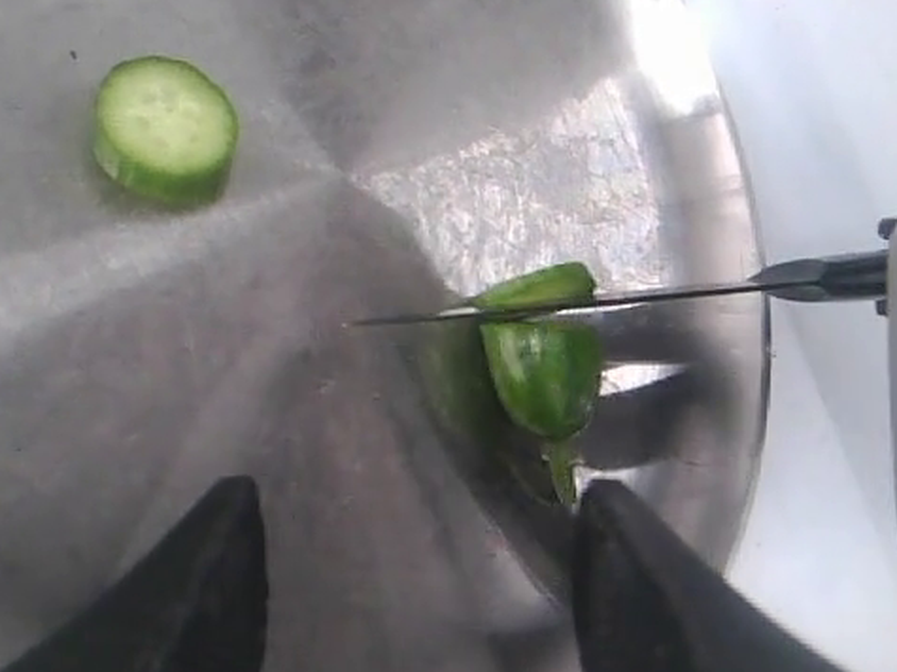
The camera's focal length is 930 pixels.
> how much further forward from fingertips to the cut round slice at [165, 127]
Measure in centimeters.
approximately 6.3 centimeters
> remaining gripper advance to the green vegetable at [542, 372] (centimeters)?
approximately 6.8 centimeters
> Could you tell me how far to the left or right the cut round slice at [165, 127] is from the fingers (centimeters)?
left 4.5 centimeters
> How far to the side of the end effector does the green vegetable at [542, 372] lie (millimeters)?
right 25 millimeters
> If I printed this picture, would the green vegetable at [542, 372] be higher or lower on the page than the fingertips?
higher
